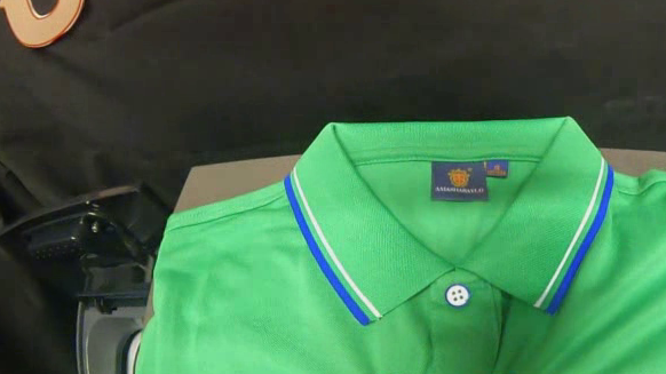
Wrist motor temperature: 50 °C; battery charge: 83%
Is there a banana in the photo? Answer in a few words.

No, there is no banana.

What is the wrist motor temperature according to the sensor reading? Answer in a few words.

50 °C

Need to know the nearer one: the folded green polo shirt at (242, 336) or the point at (292, 93).

Should be the folded green polo shirt at (242, 336).

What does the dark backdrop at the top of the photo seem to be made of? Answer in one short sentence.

It seems to be made of black fabric.

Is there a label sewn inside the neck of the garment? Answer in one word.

Yes

